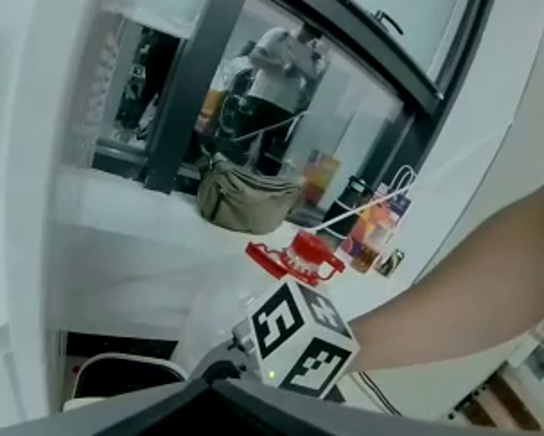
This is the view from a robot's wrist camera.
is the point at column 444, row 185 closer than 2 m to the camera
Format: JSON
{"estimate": true}
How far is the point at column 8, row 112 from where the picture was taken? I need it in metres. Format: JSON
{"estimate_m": 0.104}
